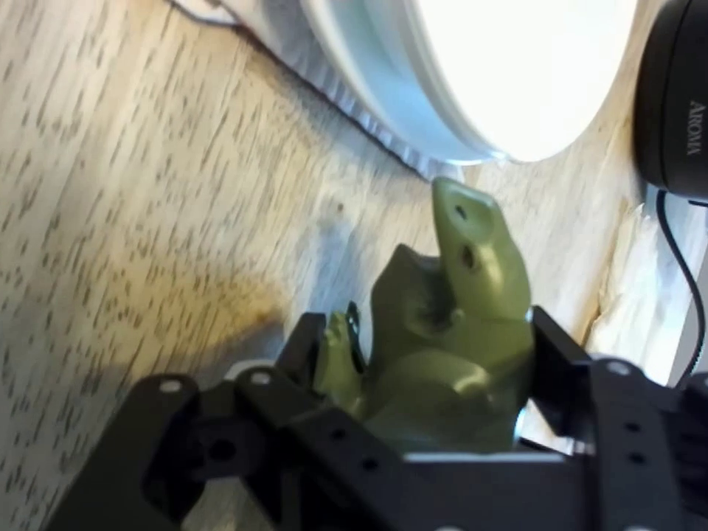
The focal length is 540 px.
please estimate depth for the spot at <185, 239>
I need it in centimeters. 14.4
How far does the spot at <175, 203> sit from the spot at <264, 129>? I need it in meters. 0.036
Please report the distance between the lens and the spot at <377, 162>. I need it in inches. 7.8
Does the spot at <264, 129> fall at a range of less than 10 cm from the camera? Nope.
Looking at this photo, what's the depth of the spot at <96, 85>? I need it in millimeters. 120
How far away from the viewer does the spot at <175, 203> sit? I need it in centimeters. 14.0
